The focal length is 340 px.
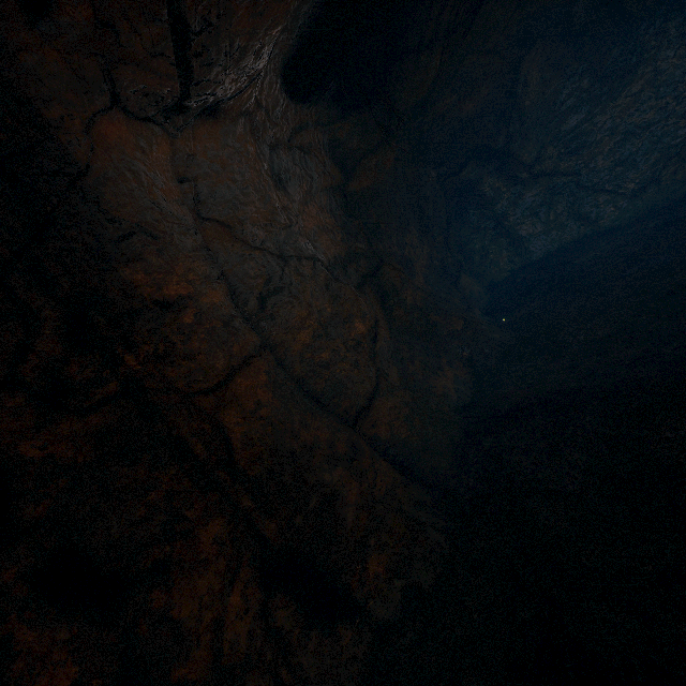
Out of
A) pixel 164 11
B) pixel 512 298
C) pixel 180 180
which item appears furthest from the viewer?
pixel 512 298

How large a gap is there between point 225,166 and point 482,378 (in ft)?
15.4

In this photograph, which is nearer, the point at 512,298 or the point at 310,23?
the point at 310,23

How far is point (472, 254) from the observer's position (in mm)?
10211

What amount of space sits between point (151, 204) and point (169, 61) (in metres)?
1.10

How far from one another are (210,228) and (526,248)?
9017 millimetres

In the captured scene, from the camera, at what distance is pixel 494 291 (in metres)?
9.51

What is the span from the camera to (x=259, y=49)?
306 centimetres

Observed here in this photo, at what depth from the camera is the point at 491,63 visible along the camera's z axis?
665 cm

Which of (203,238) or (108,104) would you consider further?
(203,238)

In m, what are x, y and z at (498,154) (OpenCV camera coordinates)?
(3.99, -4.81, 8.77)

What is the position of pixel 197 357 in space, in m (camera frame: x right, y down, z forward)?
(-1.31, 0.13, 3.10)

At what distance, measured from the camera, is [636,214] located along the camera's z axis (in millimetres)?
7805

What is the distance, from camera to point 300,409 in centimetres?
359

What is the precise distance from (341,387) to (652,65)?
31.1 ft

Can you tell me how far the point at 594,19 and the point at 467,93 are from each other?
7.88 ft

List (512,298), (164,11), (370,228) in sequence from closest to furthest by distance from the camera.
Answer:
(164,11) < (370,228) < (512,298)

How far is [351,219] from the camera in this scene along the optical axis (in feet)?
19.8

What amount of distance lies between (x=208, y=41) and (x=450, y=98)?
5.75m

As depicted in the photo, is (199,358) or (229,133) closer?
(199,358)

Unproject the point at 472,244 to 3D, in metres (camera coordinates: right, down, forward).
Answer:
(3.83, -2.91, 10.17)

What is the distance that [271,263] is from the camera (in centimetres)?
416

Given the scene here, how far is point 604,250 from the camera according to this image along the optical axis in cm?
727
